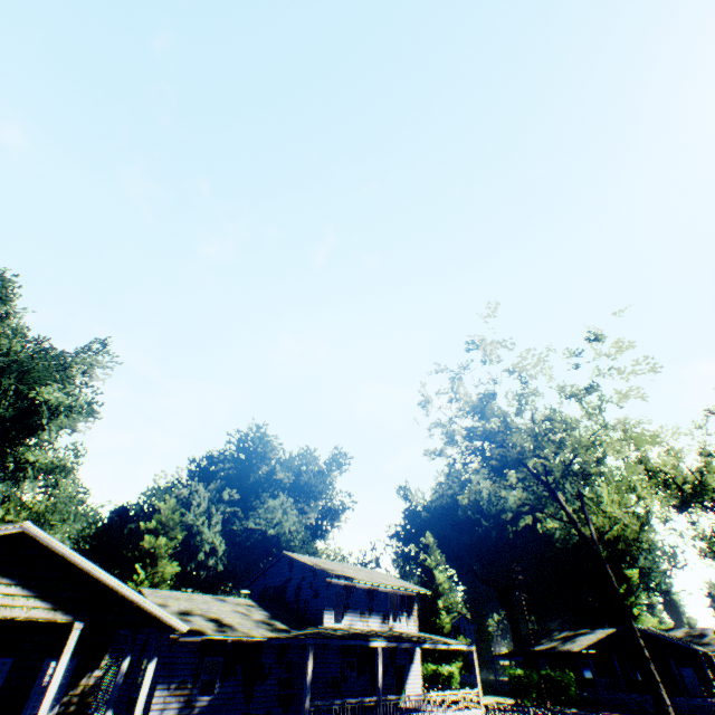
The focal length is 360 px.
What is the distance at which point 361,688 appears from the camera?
23.9 metres

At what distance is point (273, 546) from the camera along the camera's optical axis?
4041cm

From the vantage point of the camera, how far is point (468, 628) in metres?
68.6

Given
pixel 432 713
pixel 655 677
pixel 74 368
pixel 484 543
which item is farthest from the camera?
pixel 484 543

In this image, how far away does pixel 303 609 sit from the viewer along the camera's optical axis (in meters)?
25.9

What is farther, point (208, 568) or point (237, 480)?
point (237, 480)

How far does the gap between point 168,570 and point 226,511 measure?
10063 millimetres

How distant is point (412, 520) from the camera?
236ft

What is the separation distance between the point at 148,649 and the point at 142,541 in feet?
50.7

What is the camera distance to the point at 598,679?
38.0m

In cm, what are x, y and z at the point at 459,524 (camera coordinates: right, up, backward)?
(1932, -3156, -6756)

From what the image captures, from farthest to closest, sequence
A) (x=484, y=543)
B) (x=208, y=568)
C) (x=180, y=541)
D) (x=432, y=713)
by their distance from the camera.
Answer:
(x=484, y=543)
(x=208, y=568)
(x=180, y=541)
(x=432, y=713)

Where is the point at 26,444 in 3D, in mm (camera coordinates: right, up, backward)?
(-33646, -8794, -36312)

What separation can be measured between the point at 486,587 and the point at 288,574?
6342cm

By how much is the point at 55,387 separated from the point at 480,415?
37772 mm

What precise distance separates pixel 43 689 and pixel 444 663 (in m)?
46.9

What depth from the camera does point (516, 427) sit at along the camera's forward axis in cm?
2336

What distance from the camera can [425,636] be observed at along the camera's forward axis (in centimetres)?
2655

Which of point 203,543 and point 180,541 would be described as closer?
point 180,541

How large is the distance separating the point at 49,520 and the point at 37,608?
66.1 metres

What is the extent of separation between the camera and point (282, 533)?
126 ft

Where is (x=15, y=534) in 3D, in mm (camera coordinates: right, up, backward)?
(-10214, -5282, -10664)

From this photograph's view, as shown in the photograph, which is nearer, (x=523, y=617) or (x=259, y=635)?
(x=259, y=635)
